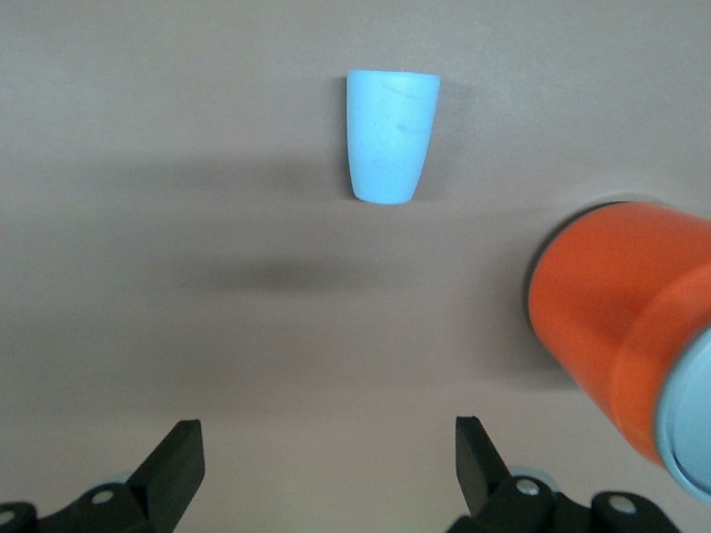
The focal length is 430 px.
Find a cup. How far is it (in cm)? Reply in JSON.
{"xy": [391, 106], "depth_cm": 32.7}
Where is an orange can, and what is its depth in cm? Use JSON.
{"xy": [620, 283], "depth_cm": 31.2}
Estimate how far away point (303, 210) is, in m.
0.427
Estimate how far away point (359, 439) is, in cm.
51.5
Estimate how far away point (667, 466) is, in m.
0.268
